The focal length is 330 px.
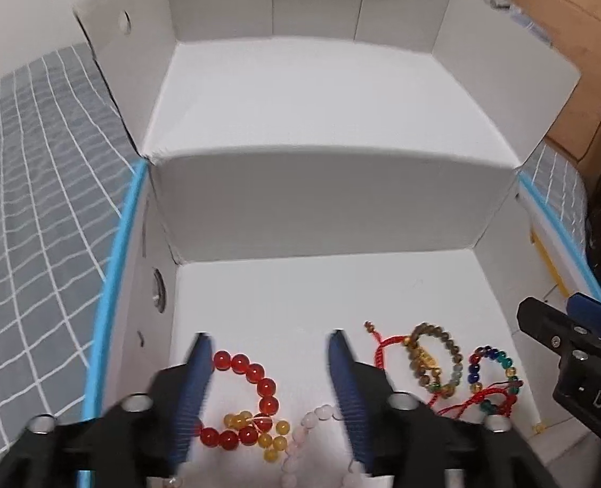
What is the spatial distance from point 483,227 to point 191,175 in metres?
0.294

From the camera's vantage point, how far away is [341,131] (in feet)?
0.780

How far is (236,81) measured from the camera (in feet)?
0.874

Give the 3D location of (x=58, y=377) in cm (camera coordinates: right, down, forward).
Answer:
(-18.6, 10.2, 18.7)

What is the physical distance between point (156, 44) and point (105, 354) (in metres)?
0.268

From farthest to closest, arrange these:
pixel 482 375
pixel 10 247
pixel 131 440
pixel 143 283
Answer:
1. pixel 10 247
2. pixel 482 375
3. pixel 143 283
4. pixel 131 440

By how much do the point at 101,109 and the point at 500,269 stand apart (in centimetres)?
71.0

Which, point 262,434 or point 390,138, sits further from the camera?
point 390,138

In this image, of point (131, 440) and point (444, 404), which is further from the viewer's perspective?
point (444, 404)

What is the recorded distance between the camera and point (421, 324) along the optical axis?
0.869ft

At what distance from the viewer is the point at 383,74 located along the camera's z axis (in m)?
0.312

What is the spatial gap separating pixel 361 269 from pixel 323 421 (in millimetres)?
146

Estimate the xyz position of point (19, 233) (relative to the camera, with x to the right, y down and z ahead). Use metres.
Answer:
(-0.337, -0.020, 0.290)

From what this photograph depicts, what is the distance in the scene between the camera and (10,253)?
0.869ft

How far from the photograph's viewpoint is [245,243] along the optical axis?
0.925ft

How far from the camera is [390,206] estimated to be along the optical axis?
0.910 ft

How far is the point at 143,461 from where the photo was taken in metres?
0.055

